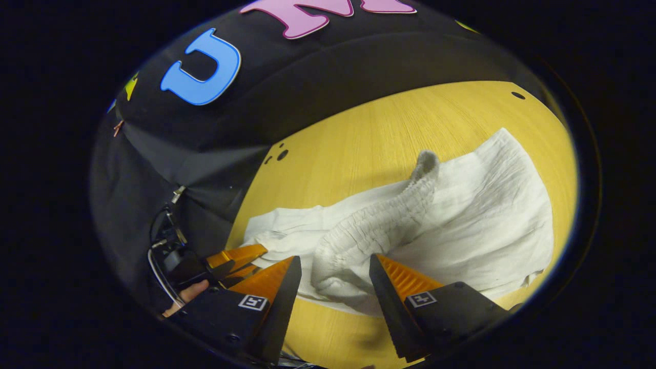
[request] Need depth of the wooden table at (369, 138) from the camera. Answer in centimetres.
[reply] 41 cm
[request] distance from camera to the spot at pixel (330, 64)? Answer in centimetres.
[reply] 36 cm
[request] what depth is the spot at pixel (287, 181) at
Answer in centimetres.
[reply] 49 cm
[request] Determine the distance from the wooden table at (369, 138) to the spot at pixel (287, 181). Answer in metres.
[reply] 0.28 m
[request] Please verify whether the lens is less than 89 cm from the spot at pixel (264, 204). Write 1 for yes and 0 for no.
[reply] 1
